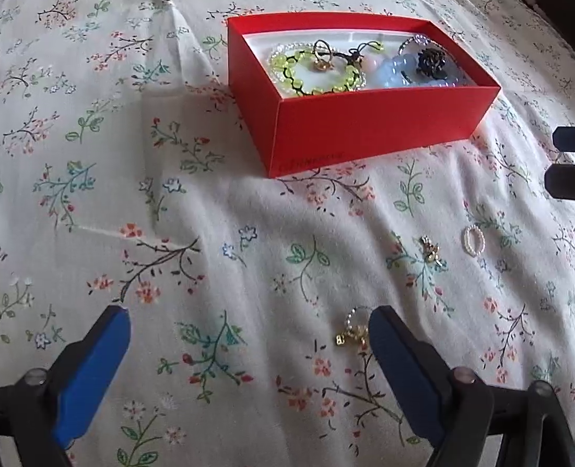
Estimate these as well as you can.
Of pixel (x=41, y=90) and pixel (x=151, y=270), which sits deeper in the scene? pixel (x=41, y=90)
Is the camera closer to pixel (x=194, y=283) than to pixel (x=435, y=69)? yes
what is distance of pixel (x=386, y=272) to the camera
[millimetres] Just the number. 164
